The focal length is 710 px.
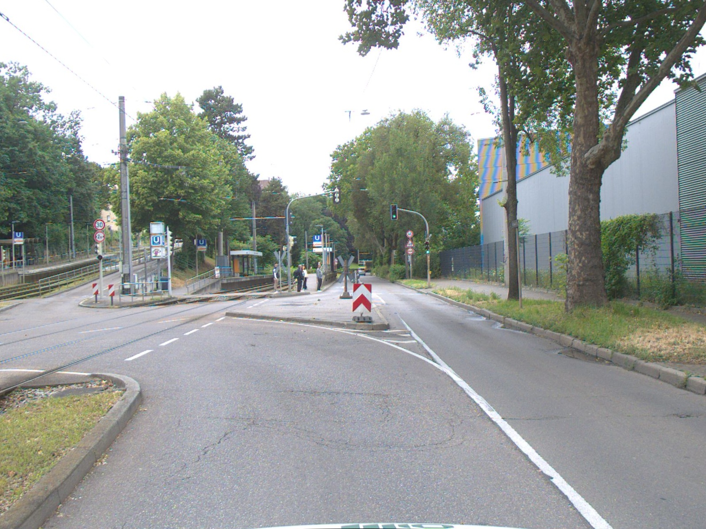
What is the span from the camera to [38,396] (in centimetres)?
939

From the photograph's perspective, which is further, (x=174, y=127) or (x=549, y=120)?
(x=174, y=127)

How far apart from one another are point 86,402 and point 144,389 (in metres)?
0.95

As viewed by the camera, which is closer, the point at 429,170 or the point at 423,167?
the point at 423,167

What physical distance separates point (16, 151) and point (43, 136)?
558cm

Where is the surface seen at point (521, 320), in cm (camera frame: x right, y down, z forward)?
(465, 147, 1957)

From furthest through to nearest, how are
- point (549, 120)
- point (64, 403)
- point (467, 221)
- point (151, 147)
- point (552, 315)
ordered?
point (467, 221) > point (151, 147) > point (549, 120) > point (552, 315) > point (64, 403)

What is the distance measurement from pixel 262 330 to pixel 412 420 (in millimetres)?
10665

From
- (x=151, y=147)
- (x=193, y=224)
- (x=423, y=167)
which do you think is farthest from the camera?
(x=423, y=167)

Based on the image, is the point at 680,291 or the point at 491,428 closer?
the point at 491,428

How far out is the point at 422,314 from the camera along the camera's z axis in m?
24.2

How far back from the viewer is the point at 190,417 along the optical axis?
7461 mm

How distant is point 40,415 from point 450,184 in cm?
6622

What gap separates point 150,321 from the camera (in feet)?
73.9

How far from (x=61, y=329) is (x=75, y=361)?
945 cm

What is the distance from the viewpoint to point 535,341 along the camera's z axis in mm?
15656

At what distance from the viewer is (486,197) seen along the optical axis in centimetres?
6521

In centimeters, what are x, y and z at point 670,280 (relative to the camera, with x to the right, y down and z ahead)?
(910, 43, 2028)

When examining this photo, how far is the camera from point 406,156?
6440cm

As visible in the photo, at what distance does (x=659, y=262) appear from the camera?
21.4 m

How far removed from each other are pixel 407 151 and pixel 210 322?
46910 mm

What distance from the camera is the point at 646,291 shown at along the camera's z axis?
73.0 ft

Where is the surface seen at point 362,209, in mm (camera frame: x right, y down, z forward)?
(983, -5720, 77695)
